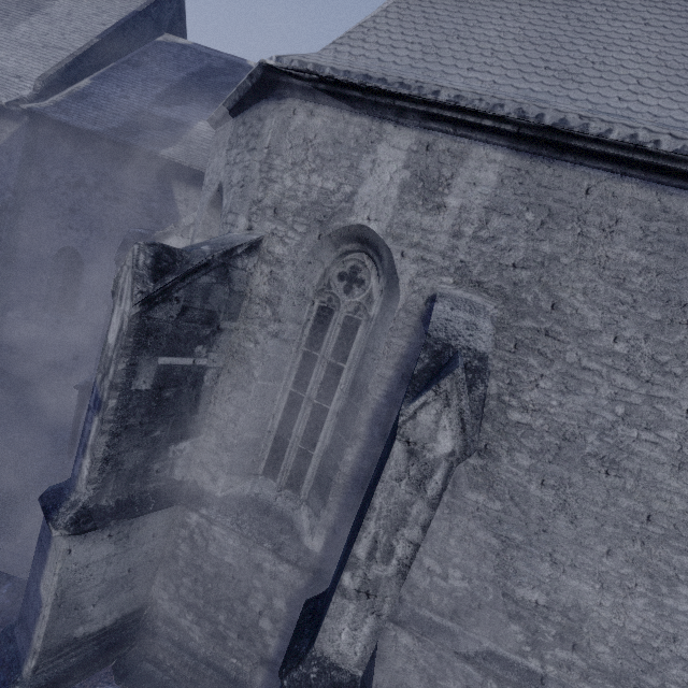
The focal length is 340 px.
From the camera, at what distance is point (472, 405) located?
280 cm

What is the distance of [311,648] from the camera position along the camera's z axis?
311 centimetres

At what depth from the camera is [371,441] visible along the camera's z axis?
159 inches

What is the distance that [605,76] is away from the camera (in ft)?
12.7

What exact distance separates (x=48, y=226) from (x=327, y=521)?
11045 millimetres

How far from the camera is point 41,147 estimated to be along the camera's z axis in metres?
9.29

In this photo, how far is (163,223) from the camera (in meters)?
9.27

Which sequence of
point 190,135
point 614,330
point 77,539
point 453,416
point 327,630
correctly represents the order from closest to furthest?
1. point 453,416
2. point 327,630
3. point 614,330
4. point 77,539
5. point 190,135

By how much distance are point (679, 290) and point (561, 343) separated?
42.7 inches

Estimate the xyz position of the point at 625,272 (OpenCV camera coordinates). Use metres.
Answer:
(2.70, -0.69, 3.30)

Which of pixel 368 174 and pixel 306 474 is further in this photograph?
pixel 306 474

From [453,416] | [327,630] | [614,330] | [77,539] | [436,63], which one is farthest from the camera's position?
[436,63]

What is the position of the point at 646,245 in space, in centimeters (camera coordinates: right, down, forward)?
(285, -93, 324)

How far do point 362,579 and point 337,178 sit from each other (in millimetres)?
4024

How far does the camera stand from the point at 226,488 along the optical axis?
4.64 meters

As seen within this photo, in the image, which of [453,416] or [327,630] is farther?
[327,630]

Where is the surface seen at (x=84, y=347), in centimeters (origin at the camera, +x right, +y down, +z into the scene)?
(-752, 11, 996)

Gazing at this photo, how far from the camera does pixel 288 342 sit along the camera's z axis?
4391 mm

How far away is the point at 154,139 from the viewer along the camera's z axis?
354 inches

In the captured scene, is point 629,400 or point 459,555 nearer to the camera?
point 629,400

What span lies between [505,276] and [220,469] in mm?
4209

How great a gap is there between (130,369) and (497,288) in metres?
3.92

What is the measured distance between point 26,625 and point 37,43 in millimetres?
14157
